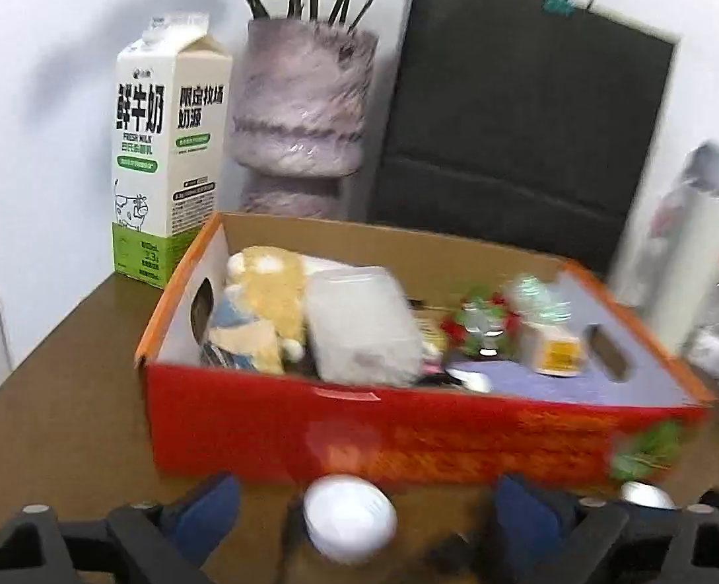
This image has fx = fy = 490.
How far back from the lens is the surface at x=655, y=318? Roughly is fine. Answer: 0.44 meters
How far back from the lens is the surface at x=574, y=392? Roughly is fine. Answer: 0.35 meters
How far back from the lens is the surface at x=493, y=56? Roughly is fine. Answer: 0.41 meters
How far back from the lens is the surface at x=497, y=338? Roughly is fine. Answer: 0.38 meters
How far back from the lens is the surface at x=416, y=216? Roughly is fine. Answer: 0.47 meters
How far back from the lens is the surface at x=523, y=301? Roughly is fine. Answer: 0.40 meters
